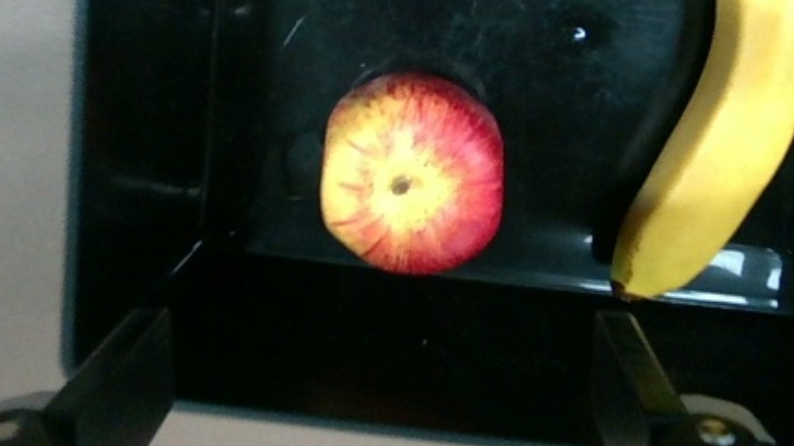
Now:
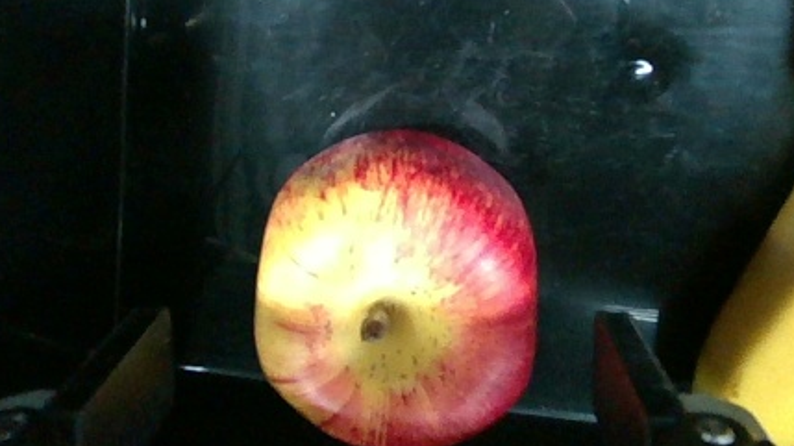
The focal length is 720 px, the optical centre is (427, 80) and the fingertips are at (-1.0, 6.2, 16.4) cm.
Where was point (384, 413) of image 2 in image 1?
[405, 244]
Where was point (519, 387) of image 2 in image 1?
[491, 228]
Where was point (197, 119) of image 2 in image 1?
[266, 69]
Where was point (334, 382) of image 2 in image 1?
[374, 223]
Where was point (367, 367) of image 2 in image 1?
[395, 214]
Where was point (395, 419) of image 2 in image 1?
[412, 247]
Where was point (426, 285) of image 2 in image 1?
[433, 159]
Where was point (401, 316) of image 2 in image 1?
[417, 181]
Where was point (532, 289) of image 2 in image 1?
[500, 163]
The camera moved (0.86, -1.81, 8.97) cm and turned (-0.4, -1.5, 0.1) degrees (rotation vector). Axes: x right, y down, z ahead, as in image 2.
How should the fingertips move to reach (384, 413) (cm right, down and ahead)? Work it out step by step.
Same point in image 1: (405, 244)
Lens distortion: small
Without the rotation = (405, 244) rotated by (0.4, 1.5, -0.1) degrees = (424, 239)
Disparity in y = 239 - 413 = -174 px
Pixels from centre = 239 - 80 = 159 px
Depth = (focal length × move down - pixels from centre × move ahead) / disparity = (720 × (-1.81) - 159 × 8.97) / (-174) = (-1303.2 - 1426.23) / (-174) = -2729.43 / (-174) = 15.7 cm
Right of the camera = (x - centre x) × depth / focal length = (384 - 427) × 15.7 / 720 = -0.9 cm
Down from the camera = (y - centre y) × depth / focal length = (413 - 80) × 15.7 / 720 = 7.3 cm
From the fingertips = (right, down, depth) - fingertips = (-0.9, 7.3, 15.7) - (-1.0, 6.2, 16.4) = (0.1, 1.1, -0.7) cm
Is that point where the fingertips would close? maybe
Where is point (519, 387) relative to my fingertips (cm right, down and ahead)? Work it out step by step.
Same point in image 1: (491, 228)
Lens distortion: small
Without the rotation = (491, 228) rotated by (0.4, 1.5, -0.1) degrees = (510, 223)
Disparity in y = 223 - 387 = -164 px
Pixels from centre = 223 - 80 = 143 px
Depth = (focal length × move down - pixels from centre × move ahead) / disparity = (720 × (-1.81) - 143 × 8.97) / (-164) = (-1303.2 - 1282.71) / (-164) = -2585.91 / (-164) = 15.8 cm
Right of the camera = (x - centre x) × depth / focal length = (519 - 427) × 15.8 / 720 = 2.0 cm
Down from the camera = (y - centre y) × depth / focal length = (387 - 80) × 15.8 / 720 = 6.7 cm
From the fingertips = (right, down, depth) - fingertips = (2.0, 6.7, 15.8) - (-1.0, 6.2, 16.4) = (3.0, 0.5, -0.6) cm
Is that point where the fingertips would close? maybe
